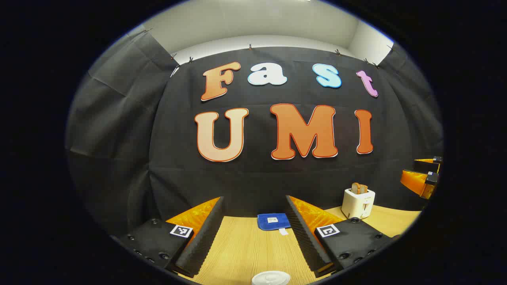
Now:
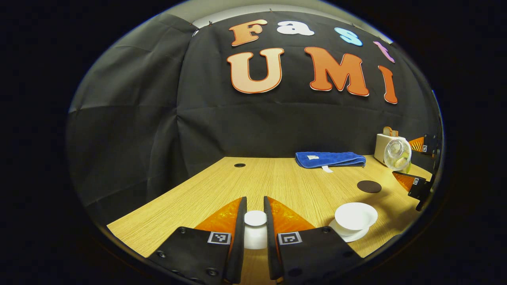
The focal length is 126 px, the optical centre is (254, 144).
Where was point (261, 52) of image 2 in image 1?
[226, 113]
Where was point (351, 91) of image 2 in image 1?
[316, 154]
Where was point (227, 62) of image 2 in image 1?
[195, 121]
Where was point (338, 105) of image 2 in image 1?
[301, 172]
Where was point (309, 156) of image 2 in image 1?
[268, 219]
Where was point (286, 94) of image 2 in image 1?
[248, 163]
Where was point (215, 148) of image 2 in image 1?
[184, 203]
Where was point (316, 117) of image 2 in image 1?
[276, 184]
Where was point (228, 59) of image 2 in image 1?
[195, 118]
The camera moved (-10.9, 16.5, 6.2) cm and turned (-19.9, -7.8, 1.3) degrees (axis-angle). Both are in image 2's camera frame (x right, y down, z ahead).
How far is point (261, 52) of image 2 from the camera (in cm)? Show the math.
Match in image 1: (226, 113)
Lens distortion: too large to triangulate
Depth by eye ~ 51.7 cm
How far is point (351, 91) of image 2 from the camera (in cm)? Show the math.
Match in image 1: (316, 154)
Lens distortion: too large to triangulate
Depth by eye ~ 45.0 cm
